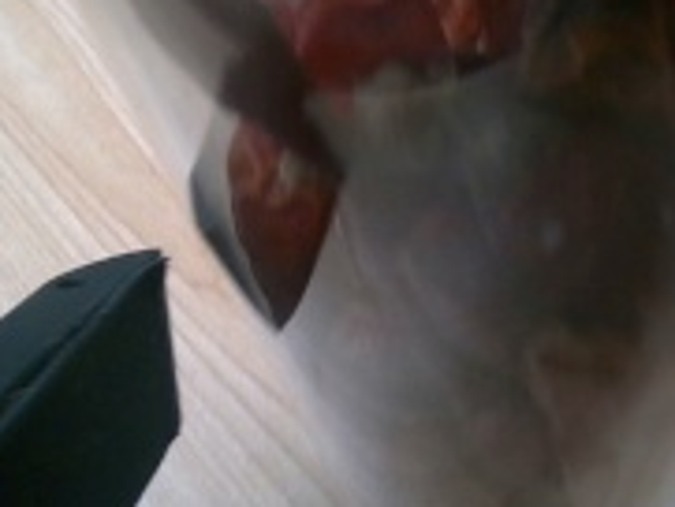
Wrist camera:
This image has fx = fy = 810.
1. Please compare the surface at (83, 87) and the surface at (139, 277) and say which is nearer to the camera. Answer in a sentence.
The nearer one is the surface at (139, 277).
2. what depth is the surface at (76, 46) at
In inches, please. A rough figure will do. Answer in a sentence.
That's 8 in.
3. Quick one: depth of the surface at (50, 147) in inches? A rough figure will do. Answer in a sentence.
I'd say 8 in.
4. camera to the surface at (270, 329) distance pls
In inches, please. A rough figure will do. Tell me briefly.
7 in from the camera.
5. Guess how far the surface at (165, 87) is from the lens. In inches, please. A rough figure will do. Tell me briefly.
About 8 in from the camera.
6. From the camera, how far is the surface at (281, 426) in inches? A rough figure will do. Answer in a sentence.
The camera is 6 in from the surface at (281, 426).
